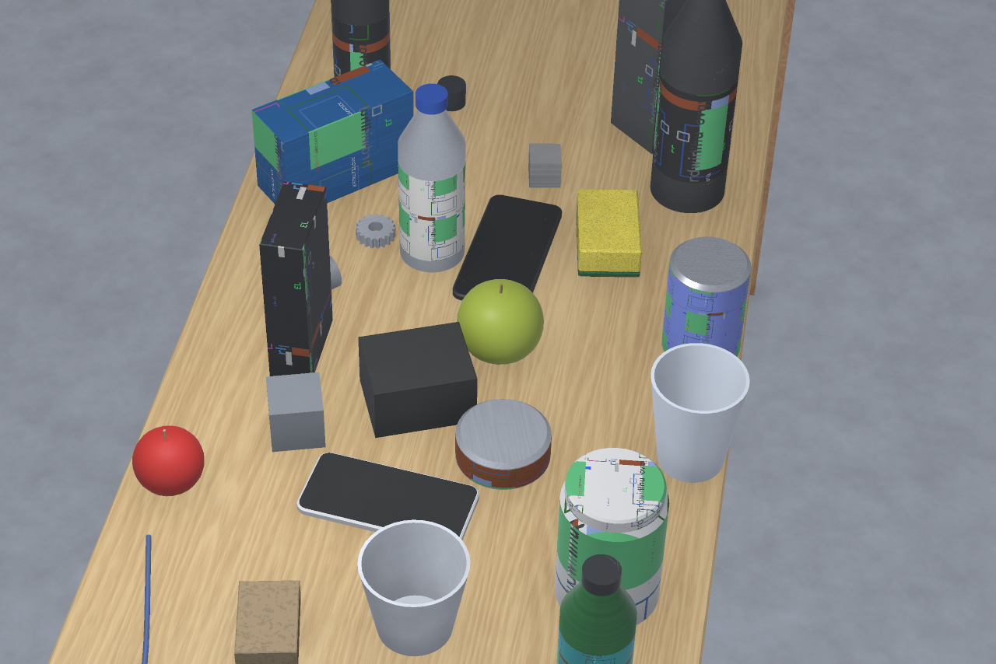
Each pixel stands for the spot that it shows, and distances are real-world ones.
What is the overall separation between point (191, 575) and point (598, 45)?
84.0cm

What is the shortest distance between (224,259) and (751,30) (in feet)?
2.21

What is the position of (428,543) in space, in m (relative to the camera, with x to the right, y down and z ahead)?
(-0.057, 0.174, 1.759)

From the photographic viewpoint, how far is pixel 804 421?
116.07 inches

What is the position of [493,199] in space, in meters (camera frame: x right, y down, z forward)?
(-0.004, -0.133, 2.152)

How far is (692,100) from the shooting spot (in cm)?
205.5

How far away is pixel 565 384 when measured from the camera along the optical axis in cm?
197.8

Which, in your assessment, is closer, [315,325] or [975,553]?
[315,325]

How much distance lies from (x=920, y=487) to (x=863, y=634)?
26.9 cm

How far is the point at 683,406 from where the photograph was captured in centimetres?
191.2

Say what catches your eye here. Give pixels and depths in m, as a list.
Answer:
- cube (296, 411): 1.881 m
- bottle (432, 185): 2.007 m

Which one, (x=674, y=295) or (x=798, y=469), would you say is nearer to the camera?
(x=674, y=295)

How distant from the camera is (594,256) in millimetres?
2064

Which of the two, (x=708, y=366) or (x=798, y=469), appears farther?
(x=798, y=469)

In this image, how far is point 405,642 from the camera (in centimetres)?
173.5

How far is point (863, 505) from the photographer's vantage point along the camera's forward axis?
2.84 meters

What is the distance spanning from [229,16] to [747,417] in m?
1.21

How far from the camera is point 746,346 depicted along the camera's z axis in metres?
3.05
